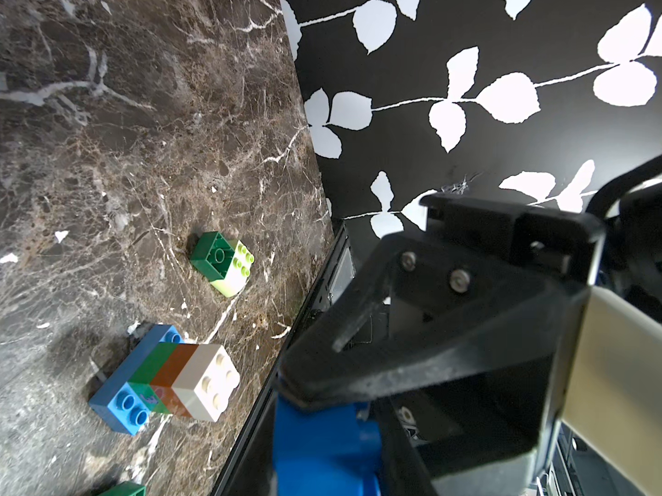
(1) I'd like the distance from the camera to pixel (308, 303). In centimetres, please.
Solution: 52.6 centimeters
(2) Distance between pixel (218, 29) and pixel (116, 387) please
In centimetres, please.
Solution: 35.0 centimeters
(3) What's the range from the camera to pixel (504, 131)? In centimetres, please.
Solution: 59.7 centimeters
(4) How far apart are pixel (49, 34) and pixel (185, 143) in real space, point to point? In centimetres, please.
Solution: 11.5 centimeters
